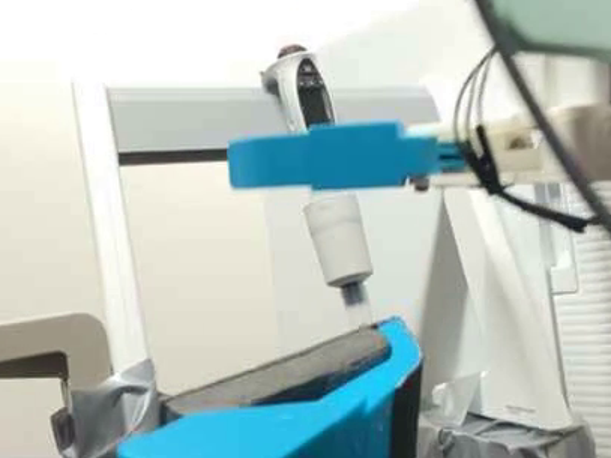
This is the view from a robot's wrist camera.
(1) For the spot at pixel (159, 27) and the pipette at (300, 93), which is farther from the camera? Answer in JSON.
Solution: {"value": "spot at pixel (159, 27)"}
(2) How far away does the spot at pixel (11, 20) sit from the point where this was shot (m)? Answer in JSON.
Solution: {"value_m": 0.874}
(3) How far is the spot at pixel (254, 99) from me, looking through this camera (m)? Answer in JSON.
Solution: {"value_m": 0.487}
(4) Please report the distance between the lens and the spot at pixel (33, 189). [m] Answer in JSON.
Solution: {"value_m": 0.854}
(5) From this vantage point, how far off is the spot at pixel (48, 144) (m)? Answer in JSON.
Solution: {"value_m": 0.870}
(6) I want to know how far the spot at pixel (36, 271) is from the camera. [m] Answer in JSON.
Solution: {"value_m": 0.842}
